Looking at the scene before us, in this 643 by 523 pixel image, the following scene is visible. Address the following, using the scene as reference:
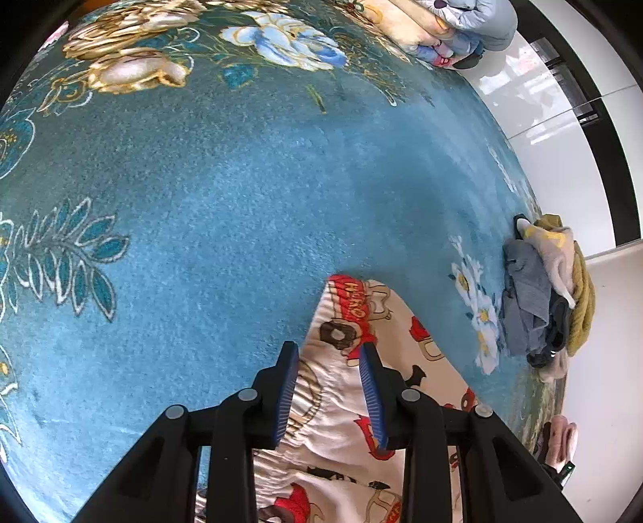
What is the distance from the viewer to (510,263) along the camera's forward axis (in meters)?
0.327

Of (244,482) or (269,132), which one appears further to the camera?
(269,132)

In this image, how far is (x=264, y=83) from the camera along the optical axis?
174 millimetres

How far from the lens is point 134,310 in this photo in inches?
3.86

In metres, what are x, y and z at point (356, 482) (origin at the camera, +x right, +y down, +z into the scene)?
(0.021, 0.135, 0.125)

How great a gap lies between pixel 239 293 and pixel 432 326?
174mm

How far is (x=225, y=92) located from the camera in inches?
5.94

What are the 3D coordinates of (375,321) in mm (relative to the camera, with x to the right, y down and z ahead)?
(32, 25, 155)

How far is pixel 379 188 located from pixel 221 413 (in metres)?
0.215

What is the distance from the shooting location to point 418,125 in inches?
11.96

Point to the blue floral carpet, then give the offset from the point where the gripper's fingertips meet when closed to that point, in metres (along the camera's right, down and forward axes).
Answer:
[240,193], offset (-0.054, -0.091, 0.013)

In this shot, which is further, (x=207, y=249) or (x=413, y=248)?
(x=413, y=248)

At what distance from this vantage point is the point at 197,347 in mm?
113

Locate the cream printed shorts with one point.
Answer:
(354,402)

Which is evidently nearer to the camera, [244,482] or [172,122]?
[244,482]

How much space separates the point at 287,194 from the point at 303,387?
0.124 m

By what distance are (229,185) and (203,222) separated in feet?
0.104

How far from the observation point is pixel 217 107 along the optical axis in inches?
5.72

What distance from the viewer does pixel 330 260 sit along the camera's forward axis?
6.66 inches
